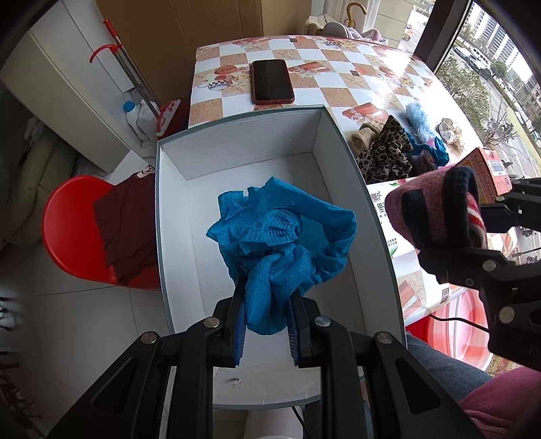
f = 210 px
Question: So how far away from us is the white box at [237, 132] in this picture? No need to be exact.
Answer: approx. 228 millimetres

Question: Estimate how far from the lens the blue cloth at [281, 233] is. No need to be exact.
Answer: approx. 108 millimetres

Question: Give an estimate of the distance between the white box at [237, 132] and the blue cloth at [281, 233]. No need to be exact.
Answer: approx. 174 millimetres

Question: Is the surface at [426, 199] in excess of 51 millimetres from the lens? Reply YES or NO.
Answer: YES

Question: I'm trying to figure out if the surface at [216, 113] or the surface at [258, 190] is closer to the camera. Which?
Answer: the surface at [258, 190]

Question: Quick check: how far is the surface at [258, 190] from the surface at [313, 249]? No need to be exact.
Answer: approx. 47 millimetres

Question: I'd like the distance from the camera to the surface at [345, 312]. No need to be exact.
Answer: approx. 236 millimetres

